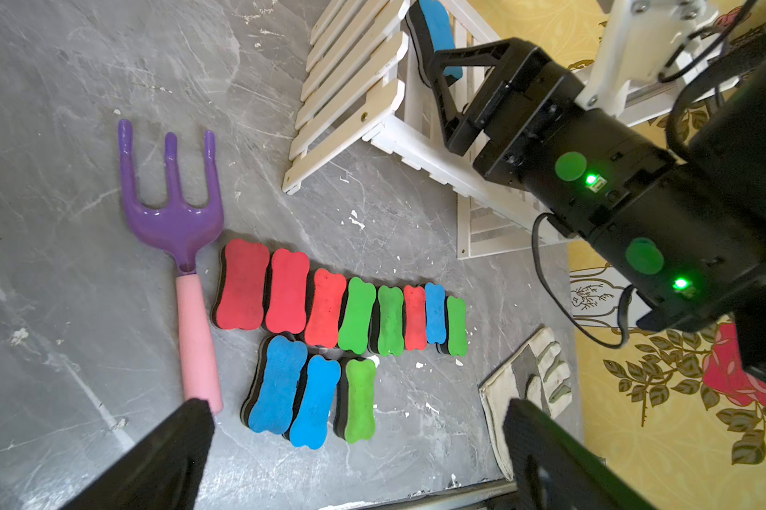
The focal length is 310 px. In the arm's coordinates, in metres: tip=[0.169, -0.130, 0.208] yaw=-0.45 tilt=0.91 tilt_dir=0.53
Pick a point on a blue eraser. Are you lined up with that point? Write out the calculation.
Blue eraser: pixel (309, 428)
Spot straight below the gripper: (211, 360)
Error right in the image ≈ 0.090 m
Error up in the image ≈ -0.061 m
Image right, in the arm's axes = (cos(yaw), sin(yaw)) = (cos(-0.45), sin(-0.45)) = (0.900, -0.435)
Image up, in the arm's axes = (-sin(yaw), cos(yaw)) = (0.435, 0.900)
Move = error right × image right + error up × image up = 0.090 × (0.900, -0.435) + (-0.061) × (0.435, 0.900) = (0.054, -0.094) m
Target = tip + move = (0.169, -0.130) + (0.054, -0.094) = (0.223, -0.224) m
Length of the move = √(0.054² + (-0.094)²) = 0.108 m
Lined up (within 0.02 m)? 0.108 ≥ 0.02, so no
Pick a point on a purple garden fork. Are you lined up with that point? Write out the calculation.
Purple garden fork: pixel (178, 227)
Spot straight below the gripper: (211, 360)
Error right in the image ≈ -0.033 m
Error up in the image ≈ 0.098 m
Image right, in the arm's axes = (cos(yaw), sin(yaw)) = (cos(-0.45), sin(-0.45)) = (0.900, -0.435)
Image up, in the arm's axes = (-sin(yaw), cos(yaw)) = (0.435, 0.900)
Move = error right × image right + error up × image up = -0.033 × (0.900, -0.435) + 0.098 × (0.435, 0.900) = (0.013, 0.103) m
Target = tip + move = (0.169, -0.130) + (0.013, 0.103) = (0.182, -0.027) m
Length of the move = √(0.013² + 0.103²) = 0.104 m
Lined up (within 0.02 m)? 0.104 ≥ 0.02, so no
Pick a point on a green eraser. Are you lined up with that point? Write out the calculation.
Green eraser: pixel (362, 291)
Spot straight below the gripper: (211, 360)
Error right in the image ≈ 0.150 m
Error up in the image ≈ 0.057 m
Image right, in the arm's axes = (cos(yaw), sin(yaw)) = (cos(-0.45), sin(-0.45)) = (0.900, -0.435)
Image up, in the arm's axes = (-sin(yaw), cos(yaw)) = (0.435, 0.900)
Move = error right × image right + error up × image up = 0.150 × (0.900, -0.435) + 0.057 × (0.435, 0.900) = (0.160, -0.014) m
Target = tip + move = (0.169, -0.130) + (0.160, -0.014) = (0.329, -0.144) m
Length of the move = √(0.160² + (-0.014)²) = 0.161 m
Lined up (within 0.02 m)? 0.161 ≥ 0.02, so no
